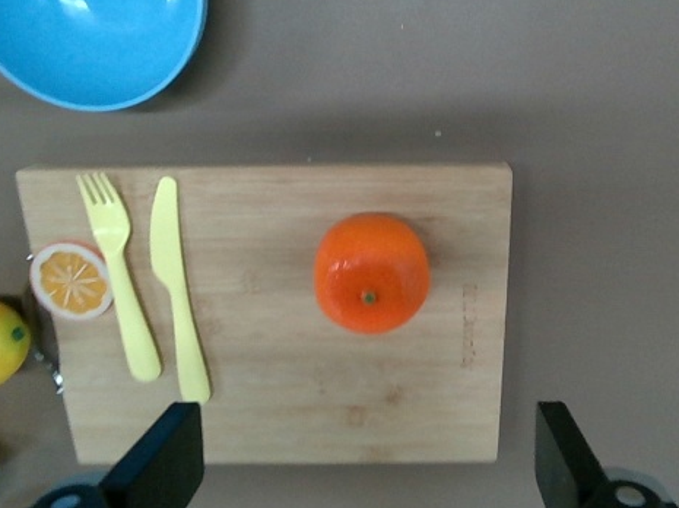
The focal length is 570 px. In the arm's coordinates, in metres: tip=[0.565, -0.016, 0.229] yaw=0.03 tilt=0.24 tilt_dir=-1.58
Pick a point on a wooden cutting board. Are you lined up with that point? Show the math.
Wooden cutting board: at (308, 390)
Where the gripper would land: (392, 186)
Error right in the image ≈ -0.068 m
Error up in the image ≈ -0.158 m
Image right, in the arm's axes = (cos(yaw), sin(yaw)) = (cos(0.03), sin(0.03)) = (1.000, 0.030)
Image up, in the arm's axes = (-sin(yaw), cos(yaw)) = (-0.030, 1.000)
Move = error right × image right + error up × image up = -0.068 × (1.000, 0.030) + (-0.158) × (-0.030, 1.000) = (-0.063, -0.160) m
Target = tip + move = (0.565, -0.016) + (-0.063, -0.160) = (0.502, -0.176) m
Distance to move = √((-0.063)² + (-0.160)²) = 0.172 m
Lined up (within 0.02 m)? 0.172 ≥ 0.02, so no
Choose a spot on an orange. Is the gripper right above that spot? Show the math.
Orange: at (370, 263)
Where the gripper would land: (392, 186)
Error right in the image ≈ -0.013 m
Error up in the image ≈ -0.032 m
Image right, in the arm's axes = (cos(yaw), sin(yaw)) = (cos(0.03), sin(0.03)) = (1.000, 0.030)
Image up, in the arm's axes = (-sin(yaw), cos(yaw)) = (-0.030, 1.000)
Move = error right × image right + error up × image up = -0.013 × (1.000, 0.030) + (-0.032) × (-0.030, 1.000) = (-0.012, -0.032) m
Target = tip + move = (0.565, -0.016) + (-0.012, -0.032) = (0.553, -0.048) m
Distance to move = √((-0.012)² + (-0.032)²) = 0.034 m
Lined up (within 0.02 m)? 0.034 ≥ 0.02, so no
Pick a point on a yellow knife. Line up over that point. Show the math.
Yellow knife: at (165, 248)
Where the gripper would land: (392, 186)
Error right in the image ≈ -0.156 m
Error up in the image ≈ -0.040 m
Image right, in the arm's axes = (cos(yaw), sin(yaw)) = (cos(0.03), sin(0.03)) = (1.000, 0.030)
Image up, in the arm's axes = (-sin(yaw), cos(yaw)) = (-0.030, 1.000)
Move = error right × image right + error up × image up = -0.156 × (1.000, 0.030) + (-0.040) × (-0.030, 1.000) = (-0.155, -0.045) m
Target = tip + move = (0.565, -0.016) + (-0.155, -0.045) = (0.410, -0.061) m
Distance to move = √((-0.155)² + (-0.045)²) = 0.161 m
Already lined up (within 0.02 m)? 0.161 ≥ 0.02, so no
